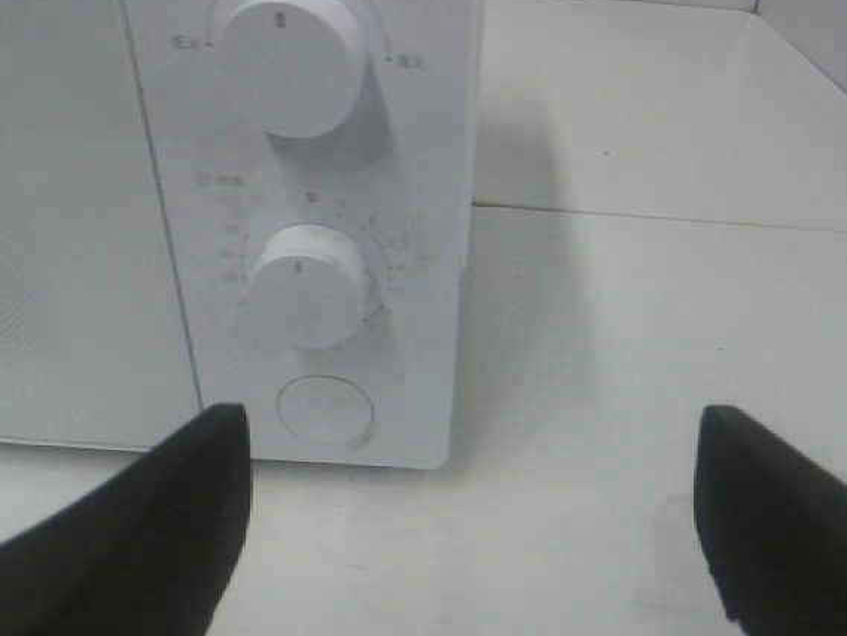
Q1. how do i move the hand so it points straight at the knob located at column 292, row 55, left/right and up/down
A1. Left: 45 millimetres, up: 53 millimetres.

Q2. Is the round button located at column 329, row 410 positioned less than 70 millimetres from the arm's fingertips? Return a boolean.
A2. False

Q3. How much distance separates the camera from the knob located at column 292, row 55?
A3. Approximately 189 millimetres.

